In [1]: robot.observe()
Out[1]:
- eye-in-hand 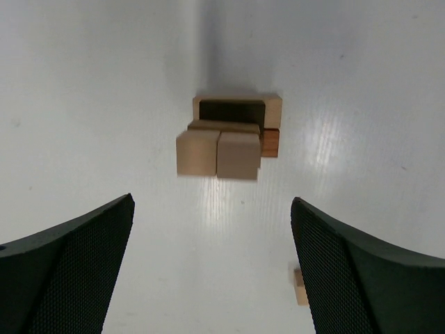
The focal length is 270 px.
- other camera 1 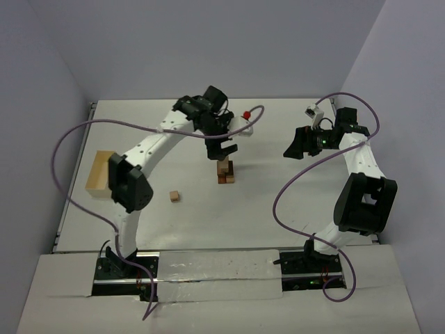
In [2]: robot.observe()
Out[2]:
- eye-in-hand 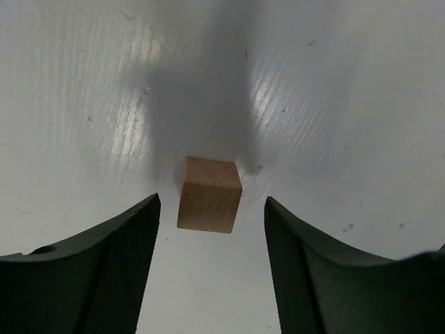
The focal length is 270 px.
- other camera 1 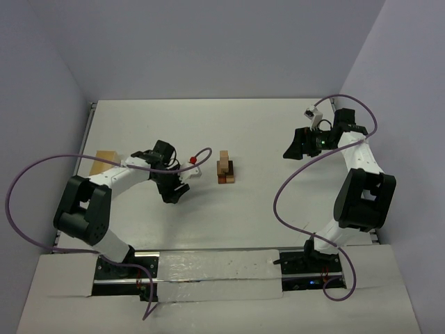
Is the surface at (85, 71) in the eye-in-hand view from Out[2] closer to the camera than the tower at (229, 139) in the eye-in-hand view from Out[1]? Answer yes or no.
Yes.
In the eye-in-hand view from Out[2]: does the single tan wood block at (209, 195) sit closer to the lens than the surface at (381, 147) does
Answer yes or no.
Yes.
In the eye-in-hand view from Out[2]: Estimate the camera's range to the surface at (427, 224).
7.7 inches.
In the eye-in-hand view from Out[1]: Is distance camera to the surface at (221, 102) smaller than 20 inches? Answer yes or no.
Yes.
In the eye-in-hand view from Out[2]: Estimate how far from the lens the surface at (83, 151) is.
6.0 inches.
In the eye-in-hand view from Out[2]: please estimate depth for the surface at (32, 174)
6.1 inches.
